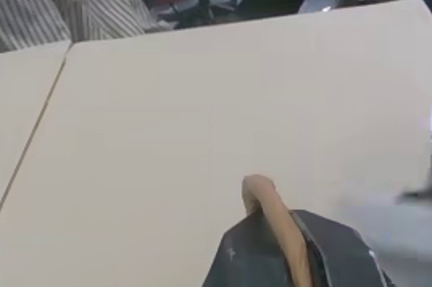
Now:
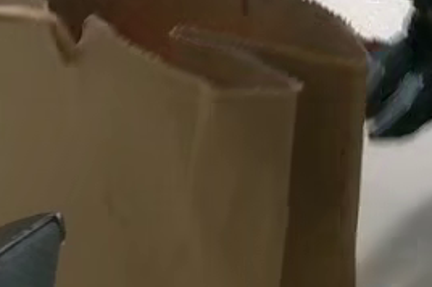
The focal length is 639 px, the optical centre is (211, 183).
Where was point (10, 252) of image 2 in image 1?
on the gripper
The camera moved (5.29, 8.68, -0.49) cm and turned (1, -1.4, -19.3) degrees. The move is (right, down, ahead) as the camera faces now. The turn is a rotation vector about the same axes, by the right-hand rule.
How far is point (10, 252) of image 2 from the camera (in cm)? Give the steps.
Match in image 1: it moves with the camera, so can't triangulate
Depth by eye ≈ 7.9 cm
